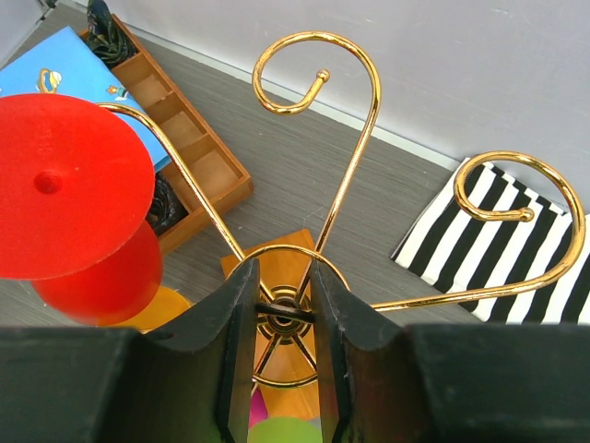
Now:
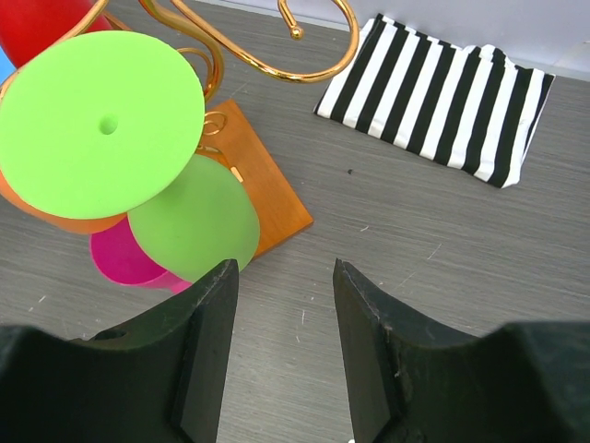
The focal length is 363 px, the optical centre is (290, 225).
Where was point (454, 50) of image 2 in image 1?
[553, 214]
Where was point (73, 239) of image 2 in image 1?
hidden
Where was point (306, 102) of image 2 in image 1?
[384, 243]
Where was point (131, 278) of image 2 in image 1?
out of view
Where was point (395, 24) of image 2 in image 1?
[493, 169]
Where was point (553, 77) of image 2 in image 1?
out of view
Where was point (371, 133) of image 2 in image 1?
[449, 294]
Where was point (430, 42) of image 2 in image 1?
[528, 199]
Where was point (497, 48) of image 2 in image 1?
out of view
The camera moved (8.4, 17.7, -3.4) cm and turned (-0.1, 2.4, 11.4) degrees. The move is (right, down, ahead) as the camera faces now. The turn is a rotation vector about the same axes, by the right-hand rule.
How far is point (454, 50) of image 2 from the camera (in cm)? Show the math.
Same point in image 1: (553, 214)
Lens distortion: small
With the camera's turn undone = (553, 214) rotated by (0.1, -2.4, -11.4) degrees = (523, 165)
Shift in y = 165 - 50 = 115 px
Pixels from centre = 165 - 225 = -60 px
Depth = (focal length * move down - pixels from centre * move ahead) / shift = (363 * 17.7 - (-60) * (-3.4)) / 115 = (6425.1 - 204) / 115 = 6221.1 / 115 = 54.1 cm
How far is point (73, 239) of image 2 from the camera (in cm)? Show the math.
Same point in image 1: hidden, so can't triangulate
Depth by eye: about 46.9 cm
